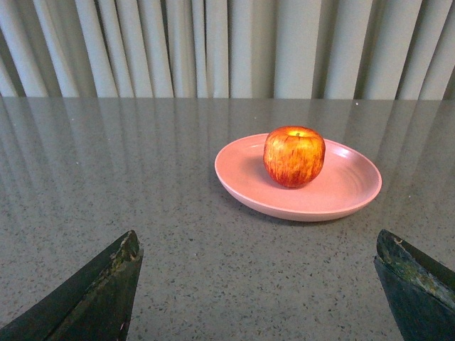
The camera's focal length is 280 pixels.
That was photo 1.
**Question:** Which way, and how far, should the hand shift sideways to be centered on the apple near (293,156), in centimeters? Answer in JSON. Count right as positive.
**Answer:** {"right_cm": 6.2}

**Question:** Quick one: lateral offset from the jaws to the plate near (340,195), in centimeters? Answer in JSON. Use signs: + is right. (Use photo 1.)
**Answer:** {"right_cm": 12.3}

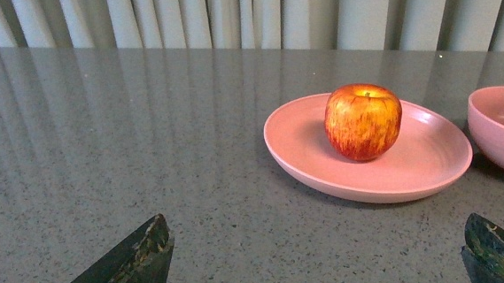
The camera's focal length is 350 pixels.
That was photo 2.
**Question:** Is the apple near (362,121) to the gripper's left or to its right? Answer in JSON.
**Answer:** {"estimate": "right"}

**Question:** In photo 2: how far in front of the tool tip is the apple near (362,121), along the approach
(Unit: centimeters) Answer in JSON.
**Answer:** {"estimate_cm": 19.5}

